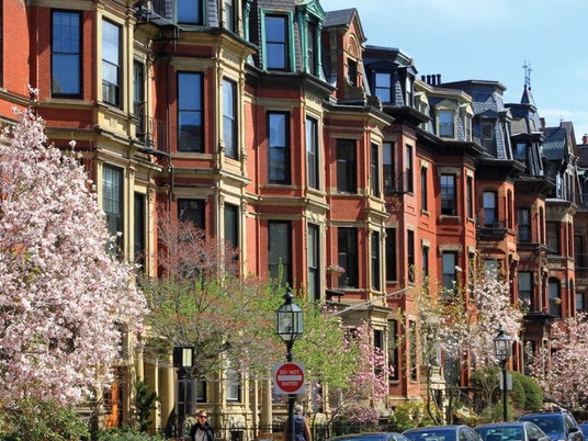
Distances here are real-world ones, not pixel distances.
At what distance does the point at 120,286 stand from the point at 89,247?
5.80 feet

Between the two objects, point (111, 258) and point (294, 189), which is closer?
point (111, 258)

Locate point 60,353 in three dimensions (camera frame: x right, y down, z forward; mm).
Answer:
(-4522, 2586, 25845)

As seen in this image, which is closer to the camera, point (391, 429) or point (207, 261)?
point (207, 261)

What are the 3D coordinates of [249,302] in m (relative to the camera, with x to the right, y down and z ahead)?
(-1.17, 2.14, 35.20)

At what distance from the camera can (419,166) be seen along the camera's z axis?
193ft

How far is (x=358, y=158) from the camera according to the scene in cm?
4984

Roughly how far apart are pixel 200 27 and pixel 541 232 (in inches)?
1526

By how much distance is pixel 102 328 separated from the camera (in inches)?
1037

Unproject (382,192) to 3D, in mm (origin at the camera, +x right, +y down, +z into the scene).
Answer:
(3394, -1075, 52030)

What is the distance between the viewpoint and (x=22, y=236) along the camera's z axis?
2525 centimetres

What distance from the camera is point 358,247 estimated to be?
49615 mm

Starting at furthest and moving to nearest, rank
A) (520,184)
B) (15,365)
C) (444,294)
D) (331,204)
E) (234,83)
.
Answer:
(520,184) > (444,294) > (331,204) > (234,83) > (15,365)

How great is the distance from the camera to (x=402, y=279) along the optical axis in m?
54.3

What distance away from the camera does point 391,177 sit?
54575 millimetres

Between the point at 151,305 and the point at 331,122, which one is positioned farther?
the point at 331,122

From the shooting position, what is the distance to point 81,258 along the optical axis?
86.4 feet

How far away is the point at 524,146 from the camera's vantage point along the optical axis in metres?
75.4

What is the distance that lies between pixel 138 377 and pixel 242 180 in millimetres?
8532

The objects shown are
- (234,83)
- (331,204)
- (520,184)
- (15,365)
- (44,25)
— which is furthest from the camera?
(520,184)

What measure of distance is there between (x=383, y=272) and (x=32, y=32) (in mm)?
21321

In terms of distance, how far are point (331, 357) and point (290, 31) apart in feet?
39.7

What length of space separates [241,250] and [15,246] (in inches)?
619
